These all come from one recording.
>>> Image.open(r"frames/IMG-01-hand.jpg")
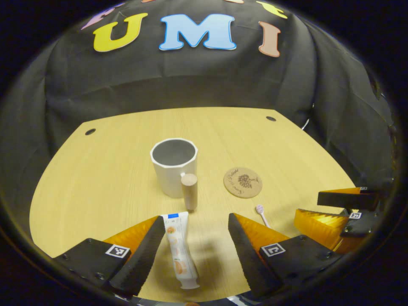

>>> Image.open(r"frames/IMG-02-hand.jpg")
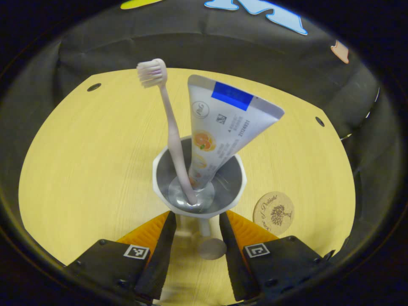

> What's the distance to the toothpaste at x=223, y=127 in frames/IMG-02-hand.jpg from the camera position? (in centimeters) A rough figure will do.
8 cm or so.
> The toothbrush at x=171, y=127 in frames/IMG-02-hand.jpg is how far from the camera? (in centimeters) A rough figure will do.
It's roughly 11 cm from the lens.
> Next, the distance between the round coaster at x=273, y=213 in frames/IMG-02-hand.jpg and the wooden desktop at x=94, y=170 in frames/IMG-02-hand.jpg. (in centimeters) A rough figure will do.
Approximately 35 cm.
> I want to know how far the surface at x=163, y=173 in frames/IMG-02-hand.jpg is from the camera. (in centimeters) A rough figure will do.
Roughly 14 cm from the viewpoint.
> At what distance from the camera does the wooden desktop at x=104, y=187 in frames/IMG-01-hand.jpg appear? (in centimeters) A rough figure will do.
It's 25 cm away.
